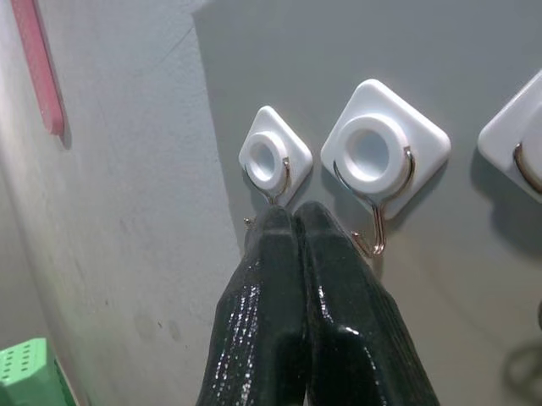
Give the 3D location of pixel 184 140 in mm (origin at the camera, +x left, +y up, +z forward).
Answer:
(62, 42, 245)

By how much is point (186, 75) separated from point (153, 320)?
291 millimetres

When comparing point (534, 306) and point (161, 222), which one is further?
point (161, 222)

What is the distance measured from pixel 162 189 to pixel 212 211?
0.256 ft

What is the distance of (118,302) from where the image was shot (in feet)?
1.606

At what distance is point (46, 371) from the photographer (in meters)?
0.840

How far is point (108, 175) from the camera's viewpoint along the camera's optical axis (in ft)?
1.298

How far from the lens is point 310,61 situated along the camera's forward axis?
5.52 inches

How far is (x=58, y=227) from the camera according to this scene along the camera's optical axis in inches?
28.46

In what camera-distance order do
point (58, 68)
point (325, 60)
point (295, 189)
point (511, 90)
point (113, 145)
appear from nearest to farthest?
point (511, 90), point (325, 60), point (295, 189), point (113, 145), point (58, 68)

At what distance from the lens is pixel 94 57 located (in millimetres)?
339

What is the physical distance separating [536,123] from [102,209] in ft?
1.529

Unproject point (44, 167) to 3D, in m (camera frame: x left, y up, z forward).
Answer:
(0.451, 0.064, 0.674)

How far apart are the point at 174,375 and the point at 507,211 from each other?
382 mm

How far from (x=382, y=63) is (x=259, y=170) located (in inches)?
3.14

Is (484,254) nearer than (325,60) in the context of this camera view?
Yes

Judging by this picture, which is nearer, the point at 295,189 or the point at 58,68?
the point at 295,189

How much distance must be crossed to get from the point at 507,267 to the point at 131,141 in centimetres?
30.8

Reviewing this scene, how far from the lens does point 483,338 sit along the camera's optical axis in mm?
115

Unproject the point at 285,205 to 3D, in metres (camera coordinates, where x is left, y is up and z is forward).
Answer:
(-0.008, -0.003, 0.176)

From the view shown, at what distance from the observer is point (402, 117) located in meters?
0.114

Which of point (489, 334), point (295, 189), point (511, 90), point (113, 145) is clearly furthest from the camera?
point (113, 145)

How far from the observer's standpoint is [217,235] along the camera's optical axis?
0.791ft
